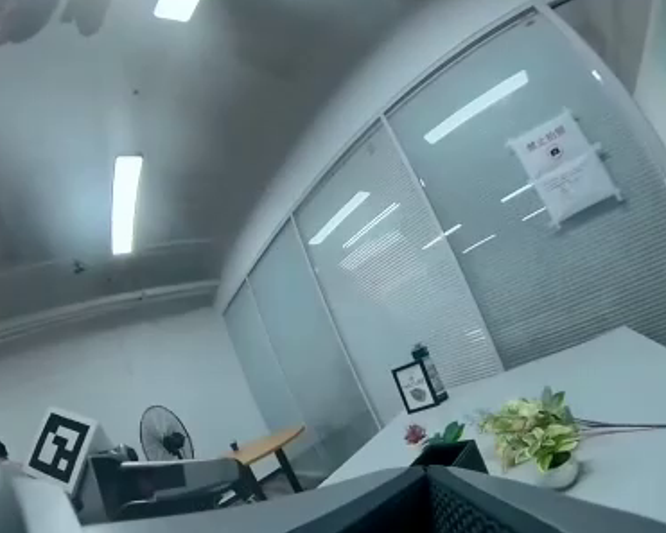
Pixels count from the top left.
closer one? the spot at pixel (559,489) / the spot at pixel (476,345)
The spot at pixel (559,489) is the nearer one.

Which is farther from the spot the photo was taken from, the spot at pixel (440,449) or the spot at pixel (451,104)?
The spot at pixel (451,104), it's more distant.

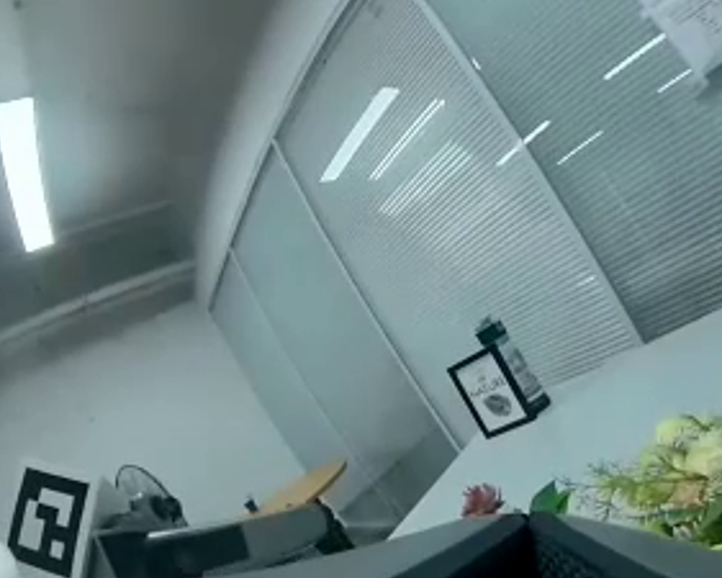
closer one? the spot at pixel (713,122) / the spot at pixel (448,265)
The spot at pixel (713,122) is the nearer one.

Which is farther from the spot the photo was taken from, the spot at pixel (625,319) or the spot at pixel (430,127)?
The spot at pixel (430,127), it's more distant.

